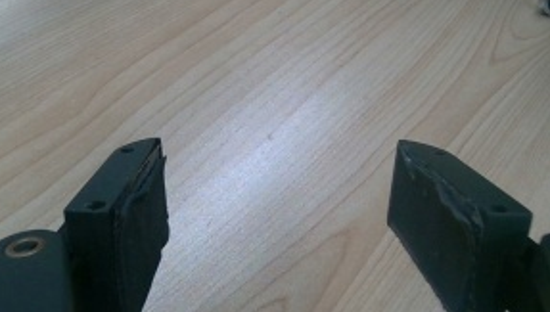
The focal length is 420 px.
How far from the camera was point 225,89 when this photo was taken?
0.675ft

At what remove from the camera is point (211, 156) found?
185mm

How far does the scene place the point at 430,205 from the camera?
0.092 metres

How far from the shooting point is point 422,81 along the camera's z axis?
0.226m

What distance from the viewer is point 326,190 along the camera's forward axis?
0.605 feet

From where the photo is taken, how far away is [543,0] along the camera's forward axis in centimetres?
26.5

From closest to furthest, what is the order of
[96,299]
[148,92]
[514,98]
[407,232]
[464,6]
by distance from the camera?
[96,299] < [407,232] < [148,92] < [514,98] < [464,6]

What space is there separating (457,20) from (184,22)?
159 millimetres

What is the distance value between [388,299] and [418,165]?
0.086m

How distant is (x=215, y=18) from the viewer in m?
0.229

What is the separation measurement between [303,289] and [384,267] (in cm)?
3.5

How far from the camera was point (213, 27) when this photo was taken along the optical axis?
0.741 feet

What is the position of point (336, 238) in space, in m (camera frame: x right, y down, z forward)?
(0.025, 0.034, 0.173)

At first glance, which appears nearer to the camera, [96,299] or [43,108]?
[96,299]

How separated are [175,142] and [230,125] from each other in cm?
2.7

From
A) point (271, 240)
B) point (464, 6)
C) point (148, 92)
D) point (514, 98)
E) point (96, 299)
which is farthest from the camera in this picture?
point (464, 6)

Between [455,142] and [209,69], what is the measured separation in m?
0.126

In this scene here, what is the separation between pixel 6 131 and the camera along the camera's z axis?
0.177 m

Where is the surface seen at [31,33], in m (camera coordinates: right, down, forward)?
(-0.124, -0.062, 0.207)

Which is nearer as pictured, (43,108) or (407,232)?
(407,232)

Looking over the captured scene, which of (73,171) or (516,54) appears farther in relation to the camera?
(516,54)

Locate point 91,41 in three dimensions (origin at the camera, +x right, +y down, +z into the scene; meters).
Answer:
(-0.094, -0.059, 0.210)
